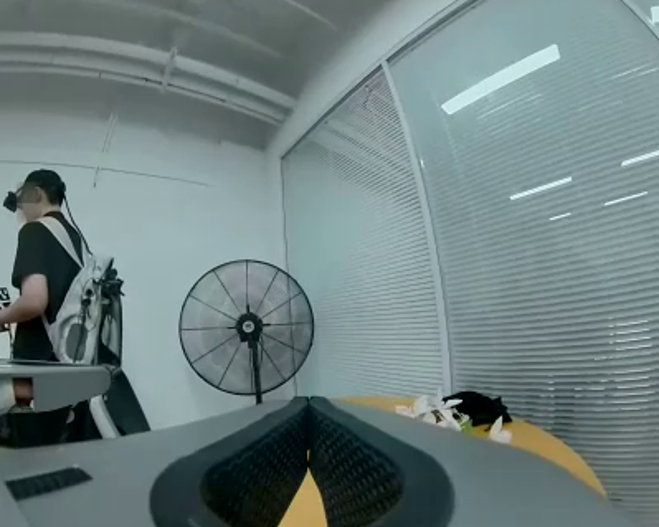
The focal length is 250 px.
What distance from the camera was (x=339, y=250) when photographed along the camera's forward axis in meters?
1.358

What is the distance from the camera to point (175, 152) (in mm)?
1633

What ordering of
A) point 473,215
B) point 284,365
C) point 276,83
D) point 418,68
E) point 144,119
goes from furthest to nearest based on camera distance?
point 276,83, point 144,119, point 284,365, point 418,68, point 473,215

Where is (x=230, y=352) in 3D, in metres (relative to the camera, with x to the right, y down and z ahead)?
(-0.573, 0.520, 1.326)

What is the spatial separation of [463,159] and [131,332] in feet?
6.276

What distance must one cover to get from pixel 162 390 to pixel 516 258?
186.8 centimetres

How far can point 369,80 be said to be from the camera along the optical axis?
1260 mm

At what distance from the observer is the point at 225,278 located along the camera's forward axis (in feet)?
4.531

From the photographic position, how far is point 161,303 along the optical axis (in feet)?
4.426

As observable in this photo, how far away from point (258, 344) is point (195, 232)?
2.961 ft

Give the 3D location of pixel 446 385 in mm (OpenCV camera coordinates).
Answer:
(442, 450, 829)

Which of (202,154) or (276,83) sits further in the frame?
(276,83)

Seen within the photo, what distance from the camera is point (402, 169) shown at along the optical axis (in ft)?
3.545

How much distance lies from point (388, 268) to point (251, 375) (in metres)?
0.998

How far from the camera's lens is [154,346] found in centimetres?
126.2

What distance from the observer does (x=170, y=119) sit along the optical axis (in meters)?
1.660

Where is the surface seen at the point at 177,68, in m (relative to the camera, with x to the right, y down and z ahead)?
(-0.989, -1.324, 1.249)

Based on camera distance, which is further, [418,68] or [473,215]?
[418,68]

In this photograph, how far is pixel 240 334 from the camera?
1.352 meters

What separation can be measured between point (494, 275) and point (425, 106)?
0.785 meters

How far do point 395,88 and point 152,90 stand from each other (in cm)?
200.9

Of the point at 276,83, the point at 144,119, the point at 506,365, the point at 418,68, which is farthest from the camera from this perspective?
the point at 276,83

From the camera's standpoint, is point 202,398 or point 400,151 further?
point 202,398
